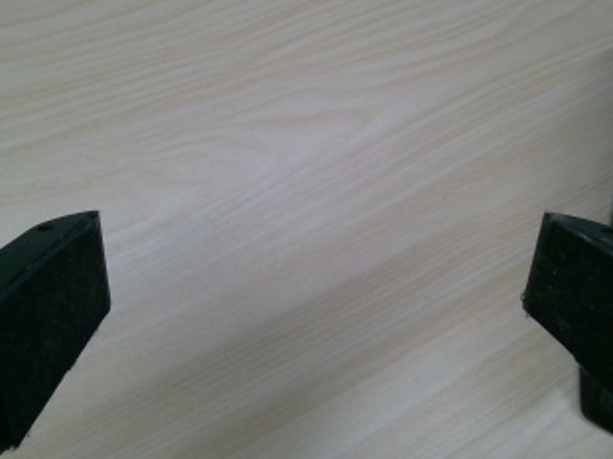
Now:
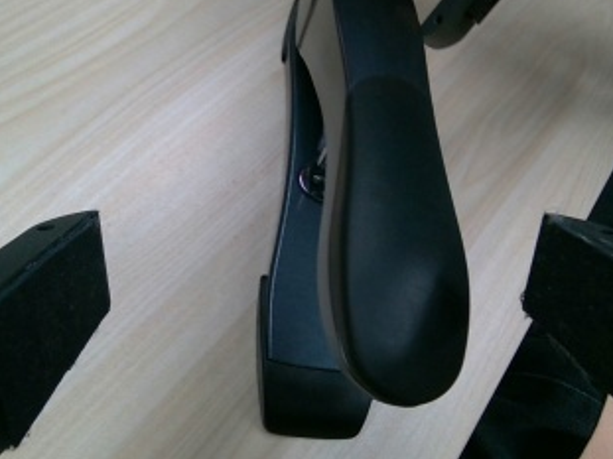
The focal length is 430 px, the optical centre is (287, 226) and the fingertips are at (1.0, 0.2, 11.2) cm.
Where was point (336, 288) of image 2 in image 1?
out of view
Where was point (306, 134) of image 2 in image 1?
out of view
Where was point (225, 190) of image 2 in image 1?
[561, 194]
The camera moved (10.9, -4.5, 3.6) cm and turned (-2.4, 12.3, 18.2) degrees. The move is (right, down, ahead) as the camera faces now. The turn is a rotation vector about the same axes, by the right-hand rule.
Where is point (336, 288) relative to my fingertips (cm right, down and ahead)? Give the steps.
In image 1: out of view, so can't triangulate
Depth ≈ 9.6 cm
Right of the camera = (x - centre x) · depth / focal length = (336 - 287) · 9.6 / 430 = 1.1 cm
Down from the camera = (y - centre y) · depth / focal length = (288 - 226) · 9.6 / 430 = 1.4 cm
From the fingertips = (right, down, depth) - fingertips = (1.1, 1.4, 9.6) - (1.0, 0.2, 11.2) = (0.1, 1.2, -1.6) cm
Would the fingertips close on that exact spot? yes
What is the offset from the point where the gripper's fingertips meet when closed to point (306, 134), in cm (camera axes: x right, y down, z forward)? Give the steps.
In image 1: out of view, so can't triangulate
Depth ≈ 20.9 cm
Right of the camera = (x - centre x) · depth / focal length = (306 - 287) · 20.9 / 430 = 0.9 cm
Down from the camera = (y - centre y) · depth / focal length = (134 - 226) · 20.9 / 430 = -4.5 cm
From the fingertips = (right, down, depth) - fingertips = (0.9, -4.5, 20.9) - (1.0, 0.2, 11.2) = (-0.1, -4.7, 9.7) cm
Would the fingertips close on that exact spot? no
